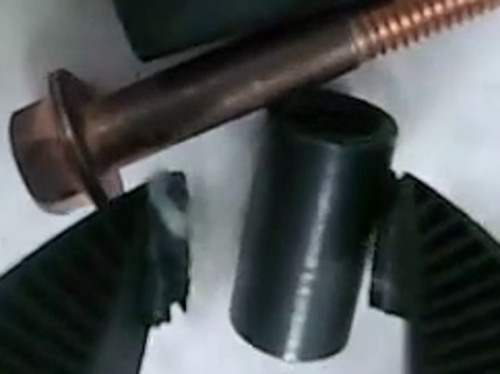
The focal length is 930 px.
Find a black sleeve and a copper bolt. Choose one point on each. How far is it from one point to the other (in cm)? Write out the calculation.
Black sleeve: at (313, 228), depth ≈ 11.8 cm
Copper bolt: at (282, 60), depth ≈ 11.5 cm
Offset in the image plane ≈ 2.1 cm
Depth offset = 11.8 − 11.5 = 0.3 cm
Distance = √(offset in the image plane² + depth offset²) = √(2.1² + 0.3²) = 2.1 cm
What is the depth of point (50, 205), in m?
0.12
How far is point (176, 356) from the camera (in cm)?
13.8
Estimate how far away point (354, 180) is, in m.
0.12
